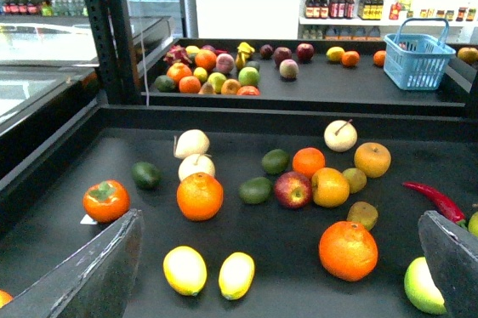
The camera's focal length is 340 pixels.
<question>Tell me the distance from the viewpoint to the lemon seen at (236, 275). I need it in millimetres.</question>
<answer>551 millimetres</answer>
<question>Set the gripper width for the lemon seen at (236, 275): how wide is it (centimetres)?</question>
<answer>6.0 centimetres</answer>
